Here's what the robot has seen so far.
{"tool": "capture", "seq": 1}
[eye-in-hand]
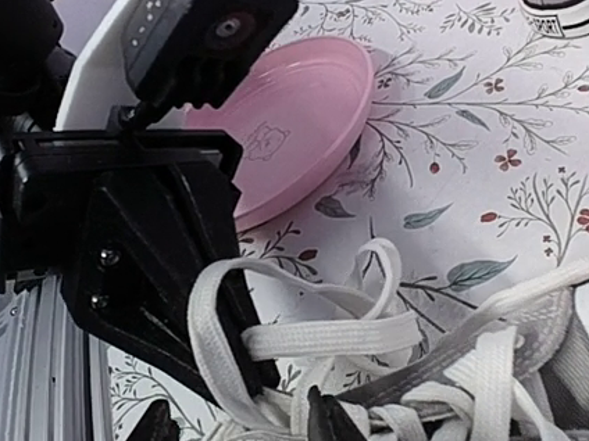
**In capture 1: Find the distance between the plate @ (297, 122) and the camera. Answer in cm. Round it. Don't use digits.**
thirty-four centimetres

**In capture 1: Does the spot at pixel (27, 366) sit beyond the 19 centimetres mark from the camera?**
yes

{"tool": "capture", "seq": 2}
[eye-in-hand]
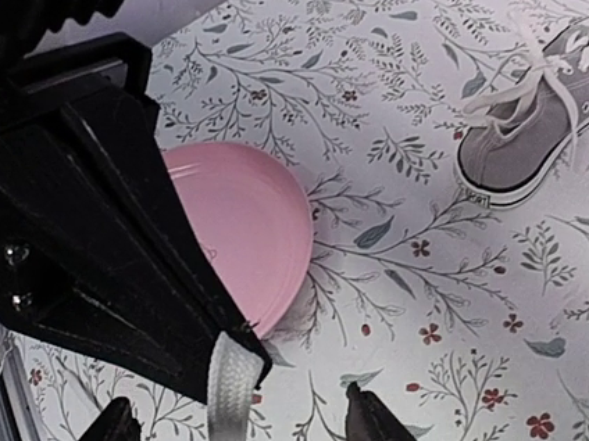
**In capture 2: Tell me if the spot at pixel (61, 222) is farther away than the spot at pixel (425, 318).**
no

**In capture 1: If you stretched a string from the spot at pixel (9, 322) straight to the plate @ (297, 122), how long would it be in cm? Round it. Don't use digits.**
thirty-four centimetres

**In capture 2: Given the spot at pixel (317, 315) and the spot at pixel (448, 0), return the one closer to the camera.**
the spot at pixel (317, 315)

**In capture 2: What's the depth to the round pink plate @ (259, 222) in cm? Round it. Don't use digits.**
thirty-six centimetres

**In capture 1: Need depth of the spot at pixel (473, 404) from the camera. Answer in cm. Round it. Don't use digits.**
ten centimetres

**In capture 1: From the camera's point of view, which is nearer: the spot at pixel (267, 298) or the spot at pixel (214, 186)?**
the spot at pixel (214, 186)

